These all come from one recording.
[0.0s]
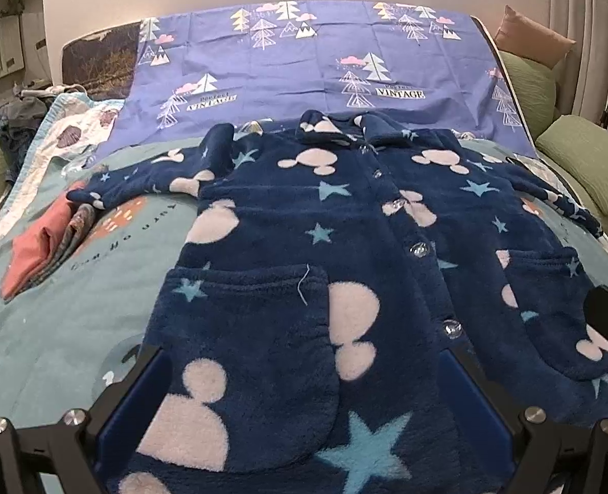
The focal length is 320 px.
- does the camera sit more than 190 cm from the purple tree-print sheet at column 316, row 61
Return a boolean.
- False
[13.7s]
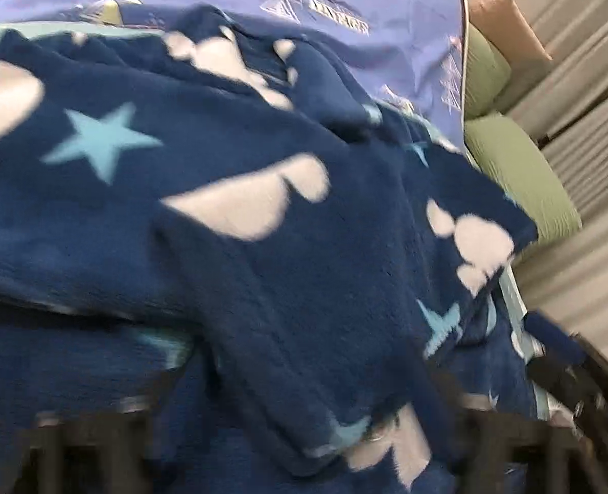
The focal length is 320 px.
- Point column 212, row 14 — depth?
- Around 20.2 cm.
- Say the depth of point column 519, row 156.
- Somewhere near 87.4 cm.
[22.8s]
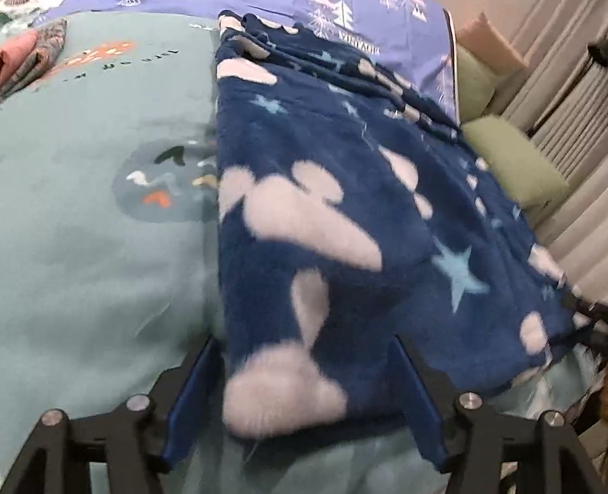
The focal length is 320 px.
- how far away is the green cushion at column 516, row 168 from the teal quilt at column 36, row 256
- About 134.4 cm apart.
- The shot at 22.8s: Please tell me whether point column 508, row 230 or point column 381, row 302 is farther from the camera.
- It would be point column 508, row 230.
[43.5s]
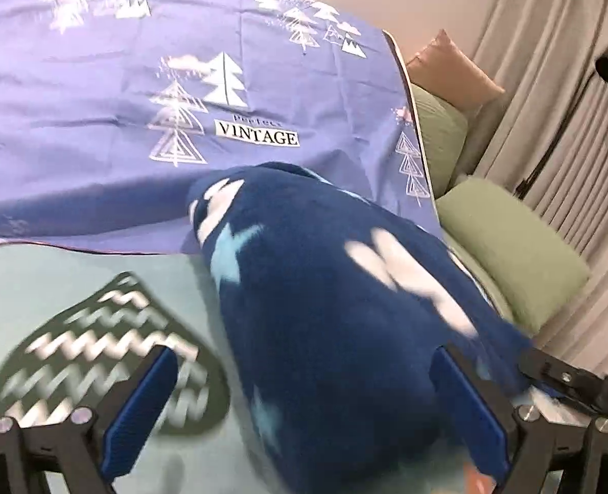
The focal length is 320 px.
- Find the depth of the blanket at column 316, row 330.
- Approximately 12.7 cm.
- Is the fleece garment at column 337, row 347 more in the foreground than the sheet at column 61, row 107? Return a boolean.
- True
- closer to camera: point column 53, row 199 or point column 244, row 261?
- Point column 244, row 261 is nearer the lens.
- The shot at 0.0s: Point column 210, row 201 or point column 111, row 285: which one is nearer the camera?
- Point column 111, row 285, I think.
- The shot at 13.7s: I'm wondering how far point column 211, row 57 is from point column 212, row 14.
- ~7.3 cm
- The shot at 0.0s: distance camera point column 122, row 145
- Its depth is about 80.7 cm.
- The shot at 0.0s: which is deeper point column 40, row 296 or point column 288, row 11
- Point column 288, row 11 is the more distant one.
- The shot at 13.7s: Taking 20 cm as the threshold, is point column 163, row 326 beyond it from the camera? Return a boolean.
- False
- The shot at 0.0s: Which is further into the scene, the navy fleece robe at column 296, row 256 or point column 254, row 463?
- The navy fleece robe at column 296, row 256 is farther.
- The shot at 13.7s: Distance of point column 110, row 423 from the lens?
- Roughly 6.0 cm from the viewpoint.
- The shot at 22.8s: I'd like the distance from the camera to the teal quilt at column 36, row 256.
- Its depth is about 9.6 cm.
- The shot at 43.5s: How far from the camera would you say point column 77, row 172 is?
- Its depth is about 31.6 cm.
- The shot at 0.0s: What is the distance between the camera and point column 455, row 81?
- Somewhere near 92.2 cm.
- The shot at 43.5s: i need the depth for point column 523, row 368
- Close to 14.8 cm.
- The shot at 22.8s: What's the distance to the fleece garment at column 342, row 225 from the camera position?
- It's 13.1 cm away.
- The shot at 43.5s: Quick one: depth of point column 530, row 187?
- 91.2 cm, roughly.
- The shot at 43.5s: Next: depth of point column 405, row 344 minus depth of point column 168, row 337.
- Something like -6.2 cm.
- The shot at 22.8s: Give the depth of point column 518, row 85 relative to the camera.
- The depth is 122.3 cm.
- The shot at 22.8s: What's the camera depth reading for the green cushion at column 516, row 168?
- I'd estimate 100.2 cm.
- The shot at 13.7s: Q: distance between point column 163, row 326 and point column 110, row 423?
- Approximately 4.6 cm.
